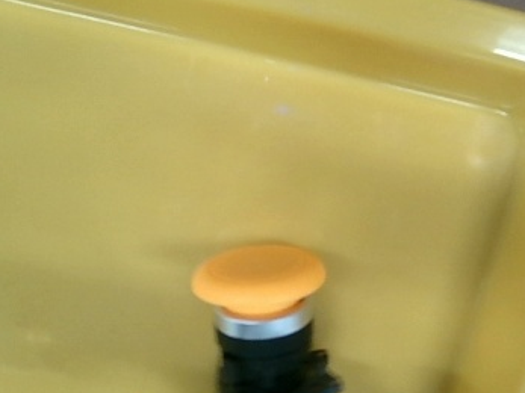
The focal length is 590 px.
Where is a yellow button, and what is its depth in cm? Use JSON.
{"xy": [259, 283], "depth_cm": 16.8}
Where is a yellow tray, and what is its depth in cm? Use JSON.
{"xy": [64, 103], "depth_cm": 18.1}
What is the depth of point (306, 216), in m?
0.189
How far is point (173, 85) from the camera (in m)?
0.180
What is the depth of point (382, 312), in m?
0.196
